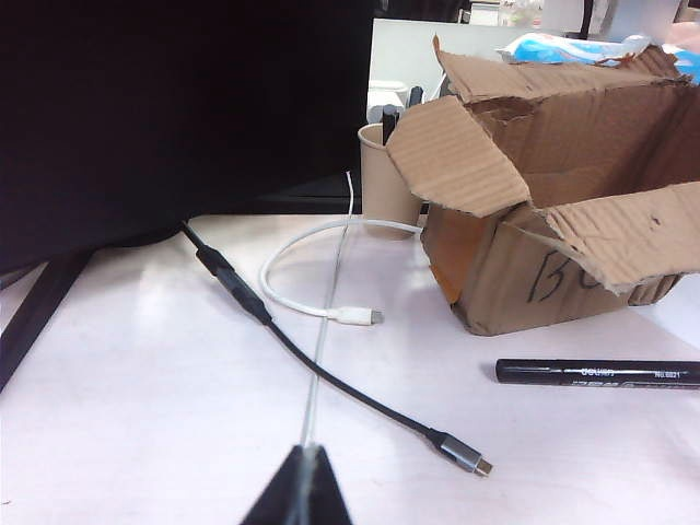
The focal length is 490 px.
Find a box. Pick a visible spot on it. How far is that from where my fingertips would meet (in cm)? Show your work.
Where the fingertips would meet: at (310, 462), depth ≈ 9.5 cm
Box: at (555, 170), depth ≈ 39.0 cm
Forward = object depth - fingertip depth = 39.0 - 9.5 = 29.5 cm
Right of the fingertips ≈ 16.2 cm
Down from the fingertips ≈ -11.1 cm
Straight-line distance = √(forward² + right² + down²) = √(29.5² + 16.2² + (-11.1)²) = 35.4 cm
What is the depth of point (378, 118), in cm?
57.1
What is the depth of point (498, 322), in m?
0.352
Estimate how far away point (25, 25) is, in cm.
24.6
